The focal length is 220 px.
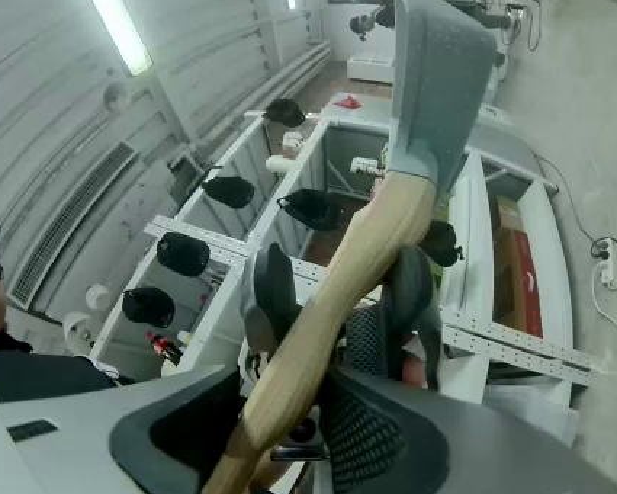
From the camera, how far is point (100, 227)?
3.841 ft

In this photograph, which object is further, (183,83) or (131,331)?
(183,83)

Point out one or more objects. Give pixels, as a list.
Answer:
- pan (436, 67)
- handle (327, 316)

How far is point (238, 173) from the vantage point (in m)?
1.351

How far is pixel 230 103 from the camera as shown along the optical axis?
240.7 centimetres

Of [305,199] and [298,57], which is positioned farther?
[298,57]

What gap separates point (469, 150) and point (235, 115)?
7.298 feet

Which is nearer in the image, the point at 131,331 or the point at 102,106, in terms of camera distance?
the point at 131,331

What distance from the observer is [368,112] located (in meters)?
1.378

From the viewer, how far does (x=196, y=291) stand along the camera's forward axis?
3.821 feet

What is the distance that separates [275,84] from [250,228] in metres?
2.401

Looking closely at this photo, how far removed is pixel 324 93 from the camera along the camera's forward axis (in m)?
3.173

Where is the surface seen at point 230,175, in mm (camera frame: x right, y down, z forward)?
(-475, -450, 1277)

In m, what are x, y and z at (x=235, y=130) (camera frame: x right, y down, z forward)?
(-0.788, -1.330, 2.254)

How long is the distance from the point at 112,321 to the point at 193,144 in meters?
1.742

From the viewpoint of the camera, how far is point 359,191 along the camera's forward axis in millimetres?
1708

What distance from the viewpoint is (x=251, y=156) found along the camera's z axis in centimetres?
143.8

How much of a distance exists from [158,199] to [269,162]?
109.9 centimetres
